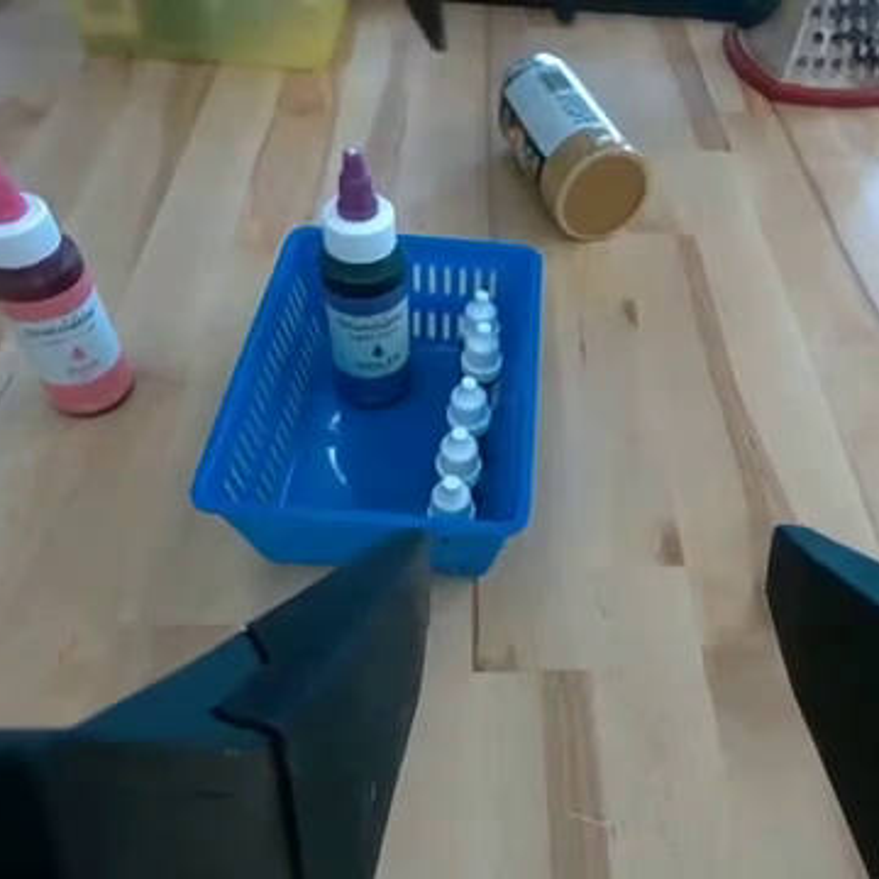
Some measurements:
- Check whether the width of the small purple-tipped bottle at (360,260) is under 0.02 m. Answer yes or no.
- no
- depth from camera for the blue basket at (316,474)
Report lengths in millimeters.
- Roughly 339 mm.
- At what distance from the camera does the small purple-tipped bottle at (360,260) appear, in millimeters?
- It's about 301 mm away.
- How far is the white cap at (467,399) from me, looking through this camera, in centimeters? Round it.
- Approximately 32 cm.
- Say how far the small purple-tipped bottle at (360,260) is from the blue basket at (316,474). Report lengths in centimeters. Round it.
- Looks like 9 cm.
